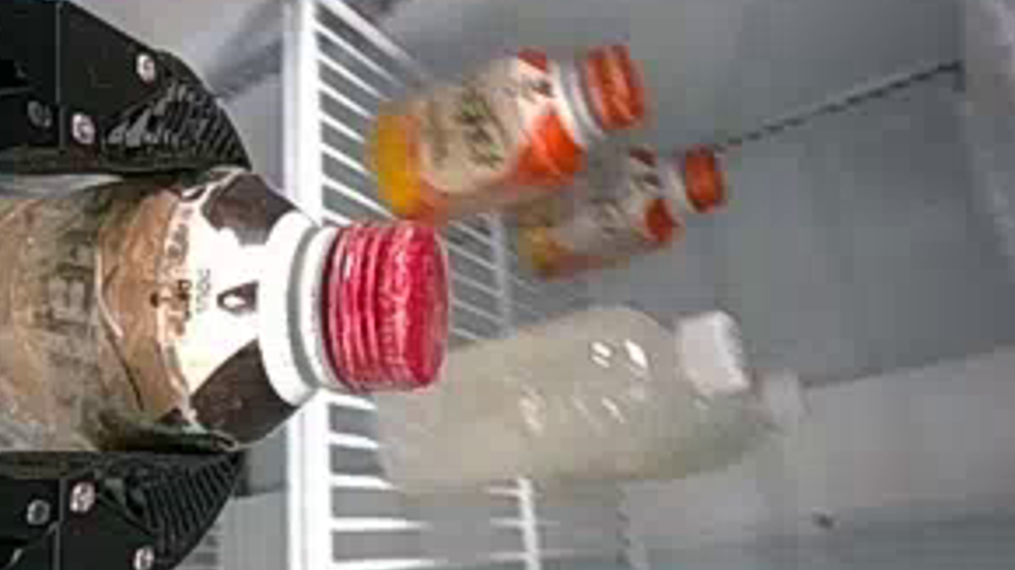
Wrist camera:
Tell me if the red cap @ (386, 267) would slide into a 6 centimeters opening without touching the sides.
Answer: Yes.
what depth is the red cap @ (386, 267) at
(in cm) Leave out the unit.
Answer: 15.8
